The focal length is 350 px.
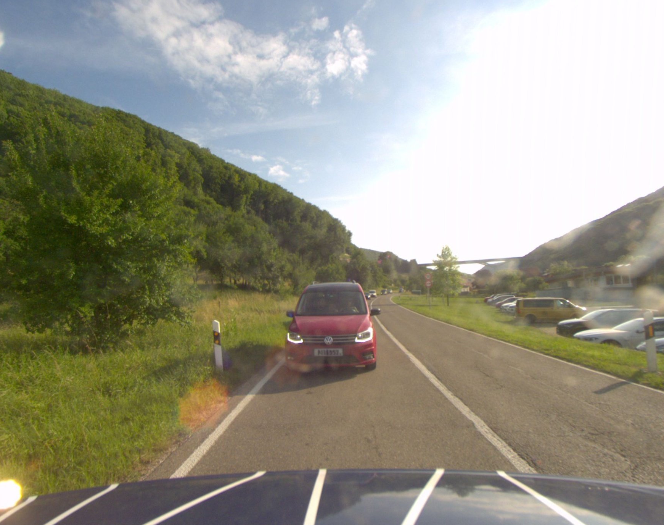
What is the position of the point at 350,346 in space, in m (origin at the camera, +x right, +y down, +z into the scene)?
(0.33, 1.51, 6.13)

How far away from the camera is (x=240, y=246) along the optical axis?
35.6 meters

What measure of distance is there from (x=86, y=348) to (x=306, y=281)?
1391 inches

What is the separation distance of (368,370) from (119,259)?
7.67 metres

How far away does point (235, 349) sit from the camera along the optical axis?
954cm

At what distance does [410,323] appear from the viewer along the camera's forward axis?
17143mm

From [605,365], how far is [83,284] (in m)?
11.8

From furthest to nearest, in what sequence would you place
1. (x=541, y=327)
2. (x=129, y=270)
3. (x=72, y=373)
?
1. (x=541, y=327)
2. (x=129, y=270)
3. (x=72, y=373)

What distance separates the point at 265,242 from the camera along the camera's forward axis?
37.3 m

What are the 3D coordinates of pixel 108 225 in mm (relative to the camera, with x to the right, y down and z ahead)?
(-5730, -916, 8862)

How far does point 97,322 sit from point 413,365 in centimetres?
898

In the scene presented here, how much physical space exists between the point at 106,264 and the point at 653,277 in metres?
46.5

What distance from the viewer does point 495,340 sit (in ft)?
36.5

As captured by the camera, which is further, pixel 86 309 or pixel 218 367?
pixel 86 309

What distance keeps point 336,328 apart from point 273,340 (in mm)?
4774

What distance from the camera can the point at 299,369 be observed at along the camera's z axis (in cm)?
595

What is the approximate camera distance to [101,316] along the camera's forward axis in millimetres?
9237

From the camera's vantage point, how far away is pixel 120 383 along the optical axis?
6030 mm

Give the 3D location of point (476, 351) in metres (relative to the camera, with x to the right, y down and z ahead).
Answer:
(3.84, 2.40, 9.18)

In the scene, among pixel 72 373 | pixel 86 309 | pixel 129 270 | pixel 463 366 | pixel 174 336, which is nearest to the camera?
pixel 72 373

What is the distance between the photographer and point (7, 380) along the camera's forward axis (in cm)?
632

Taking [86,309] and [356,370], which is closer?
[356,370]

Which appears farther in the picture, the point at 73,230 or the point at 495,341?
the point at 495,341
